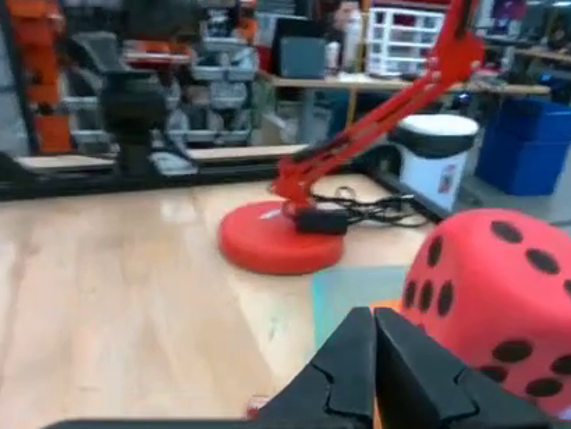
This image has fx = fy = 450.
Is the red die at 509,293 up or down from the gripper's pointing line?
Down.
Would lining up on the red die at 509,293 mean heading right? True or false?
True.
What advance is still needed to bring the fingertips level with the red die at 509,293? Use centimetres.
7.9 centimetres.
